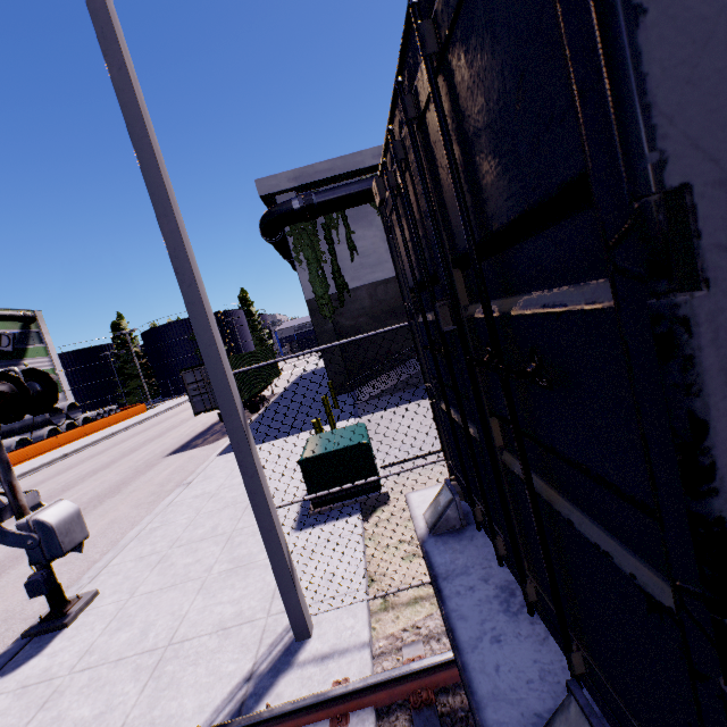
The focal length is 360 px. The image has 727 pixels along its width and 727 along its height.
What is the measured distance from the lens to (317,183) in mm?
16938

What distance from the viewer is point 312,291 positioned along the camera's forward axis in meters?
17.4

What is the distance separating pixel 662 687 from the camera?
0.93 m

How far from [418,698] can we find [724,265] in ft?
12.5

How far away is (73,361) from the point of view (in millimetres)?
62250

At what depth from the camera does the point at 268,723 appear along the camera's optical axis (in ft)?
10.1

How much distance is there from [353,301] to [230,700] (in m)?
16.0

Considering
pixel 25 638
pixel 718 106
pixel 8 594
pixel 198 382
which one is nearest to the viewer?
pixel 718 106

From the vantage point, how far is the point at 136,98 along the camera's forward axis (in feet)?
11.0

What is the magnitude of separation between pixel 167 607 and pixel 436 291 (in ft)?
19.2

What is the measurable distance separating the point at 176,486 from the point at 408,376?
9207mm

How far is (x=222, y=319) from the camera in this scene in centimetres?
6500

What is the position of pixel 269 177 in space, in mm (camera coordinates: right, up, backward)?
(-4246, 8415, -16469)

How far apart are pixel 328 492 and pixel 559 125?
3.96 metres

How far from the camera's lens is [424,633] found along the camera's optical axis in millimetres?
3736

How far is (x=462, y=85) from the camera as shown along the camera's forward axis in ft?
3.59

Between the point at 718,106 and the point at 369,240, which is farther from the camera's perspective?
the point at 369,240

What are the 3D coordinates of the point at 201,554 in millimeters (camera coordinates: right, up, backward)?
(-2825, -3340, -6344)

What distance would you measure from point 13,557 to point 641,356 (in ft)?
45.9

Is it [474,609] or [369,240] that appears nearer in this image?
[474,609]

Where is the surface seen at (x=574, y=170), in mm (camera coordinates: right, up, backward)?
(425, 389, -734)

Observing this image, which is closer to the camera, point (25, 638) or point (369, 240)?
point (25, 638)

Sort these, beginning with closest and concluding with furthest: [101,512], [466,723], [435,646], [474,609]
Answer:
[474,609]
[466,723]
[435,646]
[101,512]
